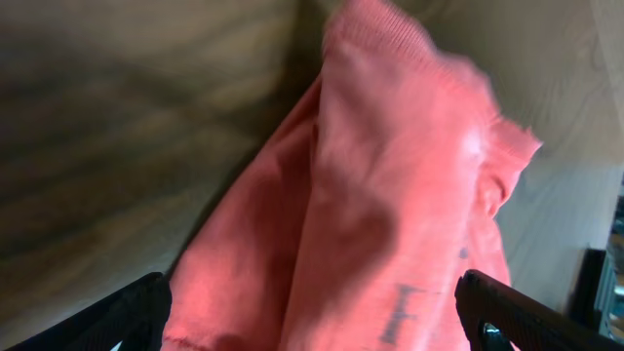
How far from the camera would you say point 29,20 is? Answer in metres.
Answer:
Somewhere near 0.107m.
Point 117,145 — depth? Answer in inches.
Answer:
Its depth is about 4.7in.
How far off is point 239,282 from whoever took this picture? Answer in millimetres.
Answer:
Its depth is about 140mm.
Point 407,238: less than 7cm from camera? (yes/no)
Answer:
No.
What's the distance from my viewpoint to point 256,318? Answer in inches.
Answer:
Its depth is about 5.6in.
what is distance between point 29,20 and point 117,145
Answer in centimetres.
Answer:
That's roughly 4.9cm.
